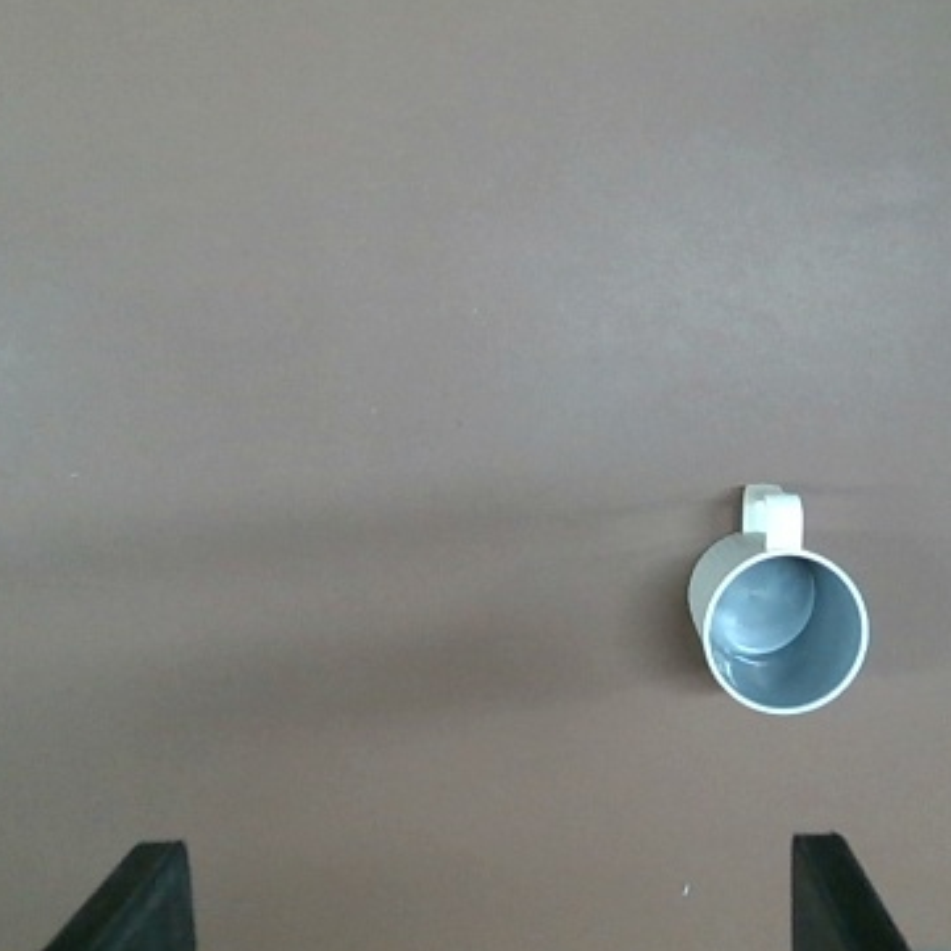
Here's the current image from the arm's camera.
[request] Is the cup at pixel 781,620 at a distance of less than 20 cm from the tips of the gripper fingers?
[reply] no
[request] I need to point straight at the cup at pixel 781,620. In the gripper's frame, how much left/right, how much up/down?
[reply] 14.1 cm right, 6.9 cm down
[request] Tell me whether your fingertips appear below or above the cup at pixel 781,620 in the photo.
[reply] below
